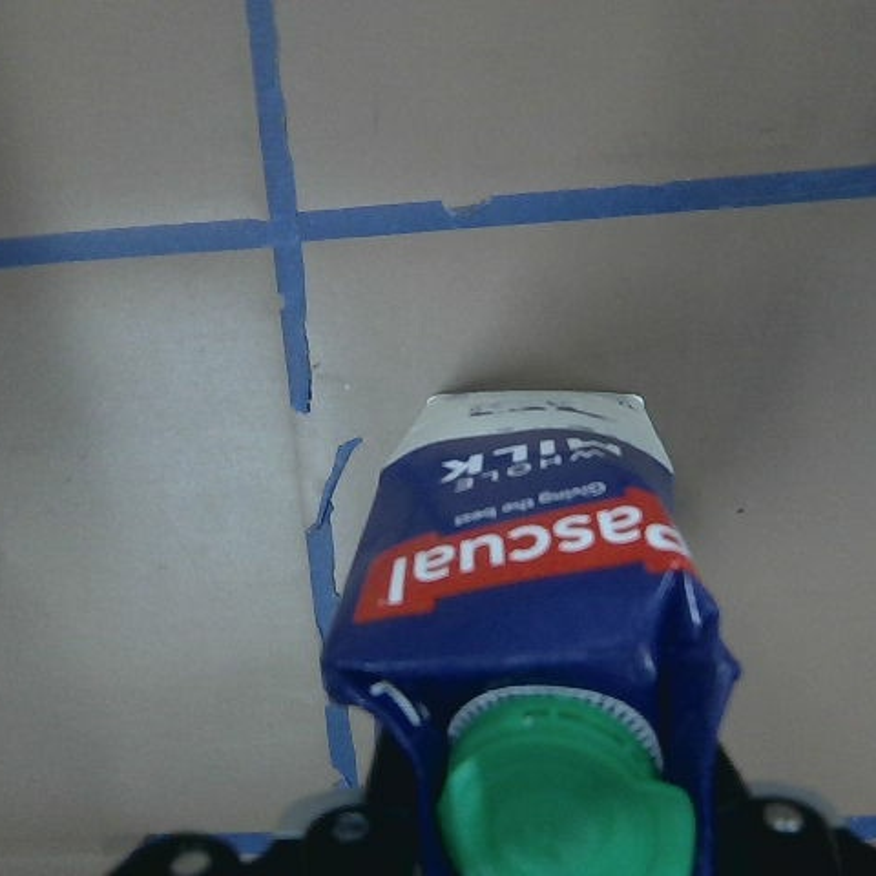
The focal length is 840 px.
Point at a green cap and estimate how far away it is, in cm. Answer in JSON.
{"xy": [553, 789], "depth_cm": 11.6}
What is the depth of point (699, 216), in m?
0.278
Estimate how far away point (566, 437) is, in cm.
19.1
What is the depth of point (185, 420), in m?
0.303
